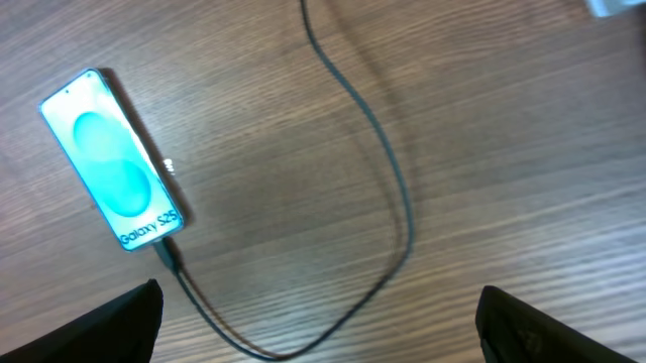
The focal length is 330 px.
**Question:** For alignment with the phone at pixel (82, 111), is a rightward move of the end effector required? Return a boolean.
**Answer:** False

**Question:** Up or down in my own frame, to aim at the phone? Tell me briefly.
**Answer:** Head up to aim at the phone.

**Question:** How far does the hand need to go straight ahead to be even with the phone? Tell me briefly.
**Answer:** About 19.4 cm along the axis.

